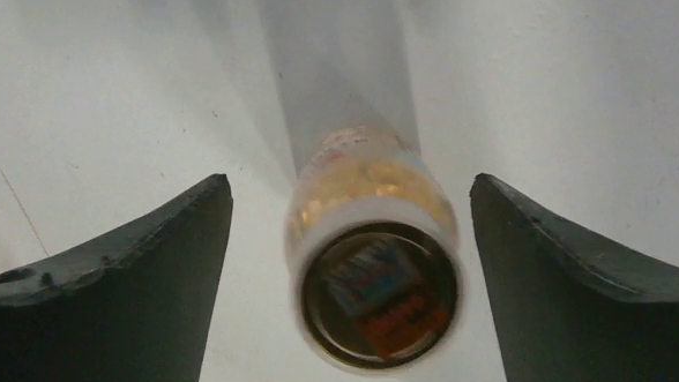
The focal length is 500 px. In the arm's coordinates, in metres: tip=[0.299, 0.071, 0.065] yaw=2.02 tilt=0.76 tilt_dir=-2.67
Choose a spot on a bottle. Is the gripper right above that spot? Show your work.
Bottle: pixel (372, 234)
Going straight down, the gripper lands at: (352, 187)
Gap right in the image ≈ 0.005 m
Gap up in the image ≈ 0.000 m
Image right, in the arm's axes = (cos(yaw), sin(yaw)) = (cos(2.02), sin(2.02)) = (-0.434, 0.901)
Image up, in the arm's axes = (-sin(yaw), cos(yaw)) = (-0.901, -0.434)
Move = gap right * image right + gap up * image up = 0.005 * (-0.434, 0.901) + 0.000 * (-0.901, -0.434) = (-0.002, 0.005) m
Goal = tip + move = (0.299, 0.071) + (-0.002, 0.005) = (0.297, 0.076) m
Length of the move = sqrt((-0.002)^2 + 0.005^2) = 0.005 m
Lined up (within 0.02 m)? 0.005 < 0.02, so yes
